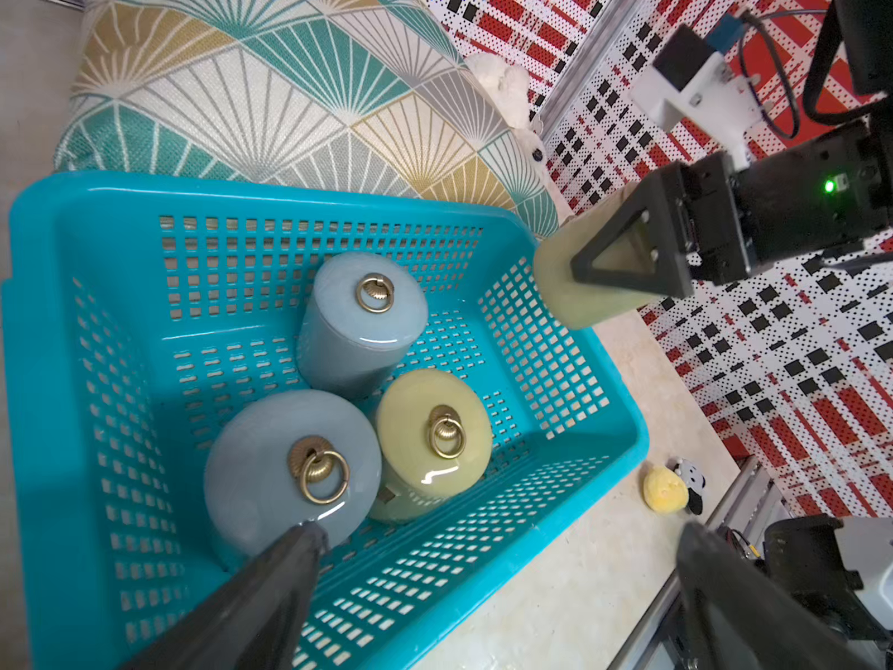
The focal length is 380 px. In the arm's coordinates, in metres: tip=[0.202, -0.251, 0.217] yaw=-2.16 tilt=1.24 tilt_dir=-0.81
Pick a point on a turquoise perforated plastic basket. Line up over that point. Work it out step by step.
Turquoise perforated plastic basket: at (276, 194)
Going straight down, the gripper lands at: (329, 612)
Offset right in the picture ≈ -0.105 m
Offset up in the picture ≈ 0.198 m
Picture right, in the arm's axes = (cos(yaw), sin(yaw)) = (cos(-2.16), sin(-2.16)) = (-0.556, -0.831)
Picture up, in the arm's axes = (-sin(yaw), cos(yaw)) = (0.831, -0.556)
Move = offset right · picture right + offset up · picture up = -0.105 · (-0.556, -0.831) + 0.198 · (0.831, -0.556) = (0.223, -0.023) m
Target = tip + move = (0.202, -0.251) + (0.223, -0.023) = (0.425, -0.274) m
Distance to move = √(0.223² + (-0.023)²) = 0.224 m
Already lined up (within 0.02 m)? 0.224 ≥ 0.02, so no
